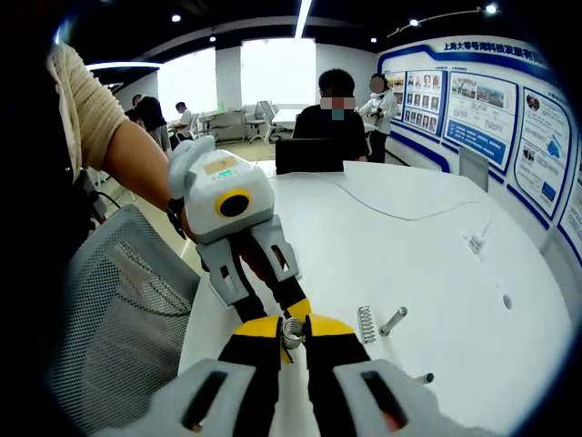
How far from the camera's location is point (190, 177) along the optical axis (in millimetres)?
127

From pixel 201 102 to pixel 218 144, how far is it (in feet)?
4.027

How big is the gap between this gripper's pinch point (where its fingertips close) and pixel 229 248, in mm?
84

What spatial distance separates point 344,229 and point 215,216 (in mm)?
288

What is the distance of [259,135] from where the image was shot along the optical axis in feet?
13.764

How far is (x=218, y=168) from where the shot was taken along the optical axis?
12.7cm

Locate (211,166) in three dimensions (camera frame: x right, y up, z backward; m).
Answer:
(-0.062, 0.044, -0.129)

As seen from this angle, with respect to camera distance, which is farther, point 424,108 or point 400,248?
point 424,108

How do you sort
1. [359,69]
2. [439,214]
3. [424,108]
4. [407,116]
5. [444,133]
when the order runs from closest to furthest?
[439,214]
[444,133]
[424,108]
[407,116]
[359,69]

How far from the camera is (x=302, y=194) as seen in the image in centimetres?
49.1

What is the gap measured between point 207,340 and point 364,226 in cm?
35.1

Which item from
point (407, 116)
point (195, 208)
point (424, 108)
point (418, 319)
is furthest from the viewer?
point (407, 116)

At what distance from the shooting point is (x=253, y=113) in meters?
3.947

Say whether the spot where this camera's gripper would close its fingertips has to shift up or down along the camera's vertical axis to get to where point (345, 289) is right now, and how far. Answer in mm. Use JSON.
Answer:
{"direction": "down", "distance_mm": 33}

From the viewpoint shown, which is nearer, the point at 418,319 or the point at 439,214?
the point at 418,319

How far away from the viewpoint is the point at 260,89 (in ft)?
11.787

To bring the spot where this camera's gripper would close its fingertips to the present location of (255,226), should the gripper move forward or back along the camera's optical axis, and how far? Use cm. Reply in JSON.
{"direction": "forward", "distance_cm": 5.1}

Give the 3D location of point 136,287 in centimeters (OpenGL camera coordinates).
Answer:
(-20.8, -8.2, -17.9)

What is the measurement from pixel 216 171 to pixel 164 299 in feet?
0.717

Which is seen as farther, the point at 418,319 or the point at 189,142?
the point at 418,319

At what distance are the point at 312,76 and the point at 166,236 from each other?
4351 millimetres

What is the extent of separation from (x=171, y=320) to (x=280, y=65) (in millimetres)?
4850

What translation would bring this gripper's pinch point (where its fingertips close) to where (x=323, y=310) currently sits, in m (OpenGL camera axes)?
(0.034, -0.052, -0.111)

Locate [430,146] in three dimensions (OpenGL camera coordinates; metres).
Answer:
(2.119, 1.232, -2.244)

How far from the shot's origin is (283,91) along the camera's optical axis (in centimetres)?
366.0

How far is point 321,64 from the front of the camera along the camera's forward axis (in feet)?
10.714

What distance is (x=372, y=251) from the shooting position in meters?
0.325
